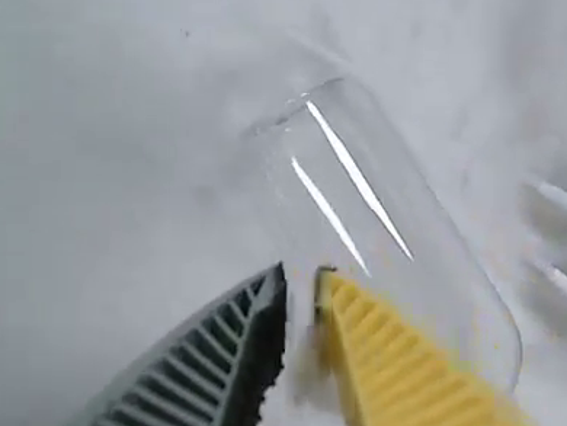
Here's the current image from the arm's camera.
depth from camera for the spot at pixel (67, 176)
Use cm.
22.3
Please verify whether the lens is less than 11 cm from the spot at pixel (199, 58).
No.
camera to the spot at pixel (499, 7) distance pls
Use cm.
18.5
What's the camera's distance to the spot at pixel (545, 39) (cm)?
18.2
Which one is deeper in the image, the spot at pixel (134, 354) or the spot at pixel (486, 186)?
spot at pixel (134, 354)
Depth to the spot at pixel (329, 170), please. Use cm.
20.0
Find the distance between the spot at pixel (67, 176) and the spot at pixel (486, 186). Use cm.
13.5
